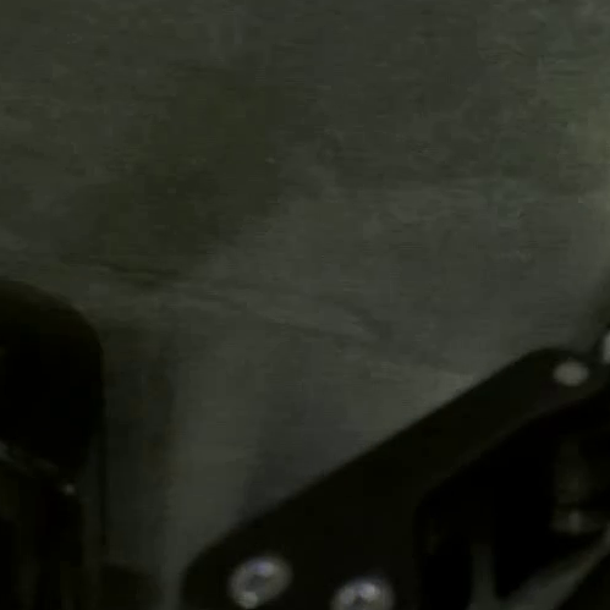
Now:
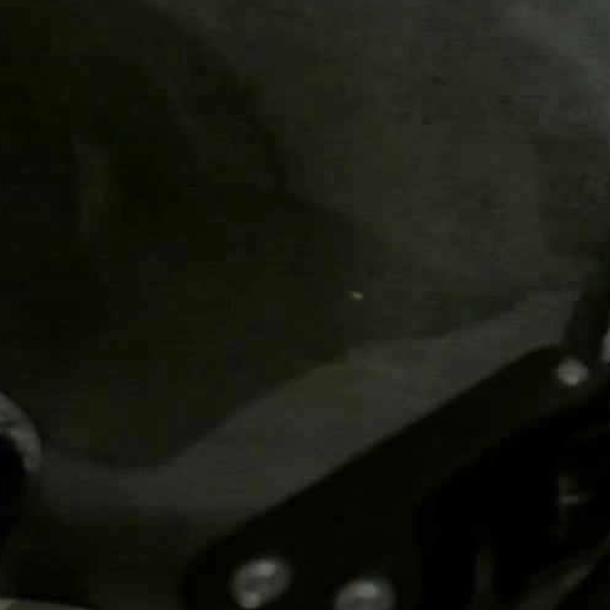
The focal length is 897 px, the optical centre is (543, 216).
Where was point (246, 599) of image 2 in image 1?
on the gripper
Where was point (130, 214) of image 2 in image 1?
hidden
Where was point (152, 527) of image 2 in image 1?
out of view
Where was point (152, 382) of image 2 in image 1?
out of view
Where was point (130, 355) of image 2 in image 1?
hidden
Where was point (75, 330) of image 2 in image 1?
hidden
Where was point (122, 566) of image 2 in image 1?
out of view
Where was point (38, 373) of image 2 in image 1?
out of view
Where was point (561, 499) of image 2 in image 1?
on the gripper
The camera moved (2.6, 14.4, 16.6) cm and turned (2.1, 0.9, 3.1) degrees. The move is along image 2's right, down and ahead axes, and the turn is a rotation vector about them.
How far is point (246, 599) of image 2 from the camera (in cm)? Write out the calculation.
In image 1: it moves with the camera, so can't triangulate
Depth by eye ≈ 8.1 cm
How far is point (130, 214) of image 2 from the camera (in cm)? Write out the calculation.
In image 1: hidden, so can't triangulate
Depth by eye ≈ 16.5 cm
